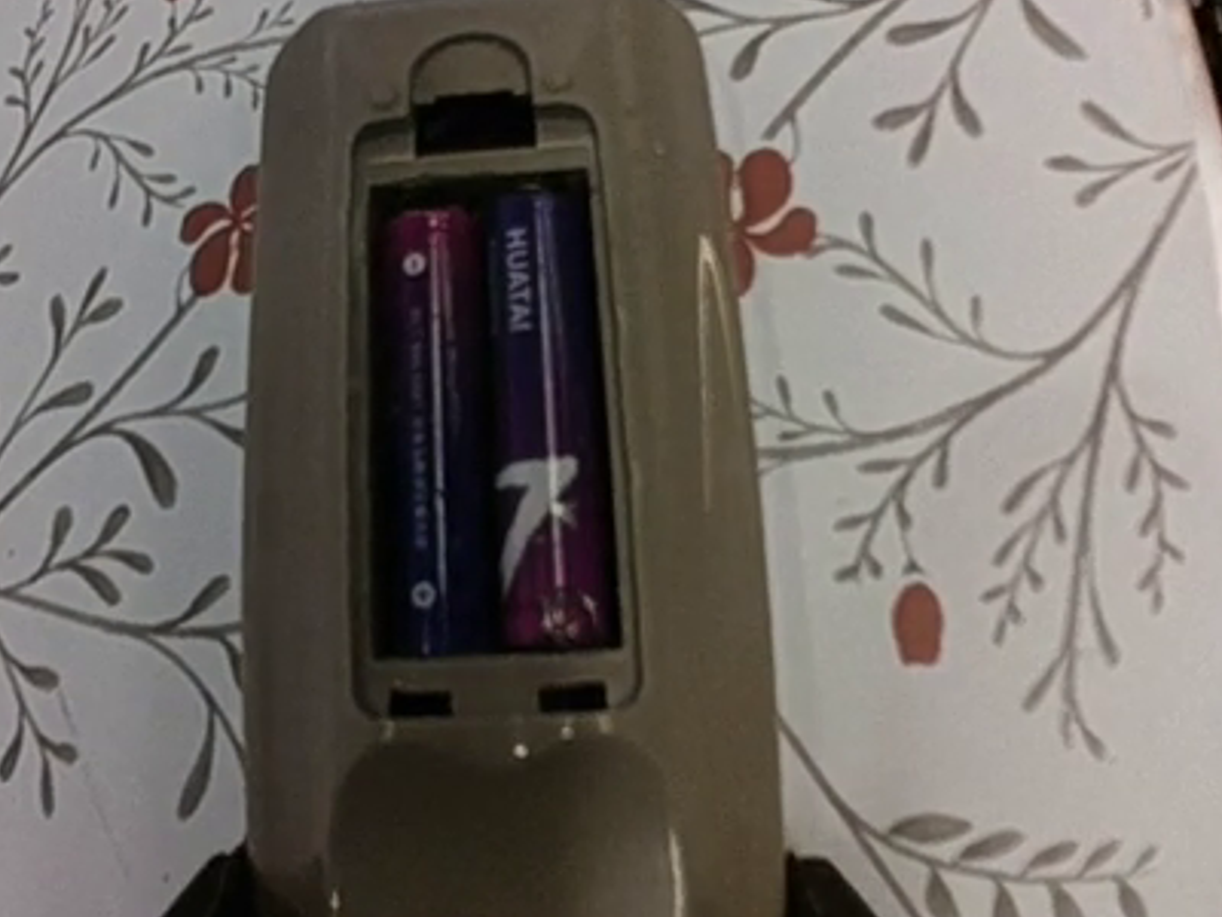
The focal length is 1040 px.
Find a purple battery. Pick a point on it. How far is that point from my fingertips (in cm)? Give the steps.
Where the fingertips would meet: at (522, 909), depth ≈ 9.4 cm
Purple battery: at (557, 518), depth ≈ 8.9 cm
Ahead = object depth − fingertip depth = 8.9 − 9.4 = -0.5 cm
Right of the fingertips ≈ 0.3 cm
Down from the fingertips ≈ -4.0 cm
Total distance = √(ahead² + right² + down²) = √((-0.5)² + 0.3² + (-4.0)²) = 4.0 cm
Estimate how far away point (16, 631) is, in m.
0.125
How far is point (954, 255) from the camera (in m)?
0.109
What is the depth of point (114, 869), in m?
0.114
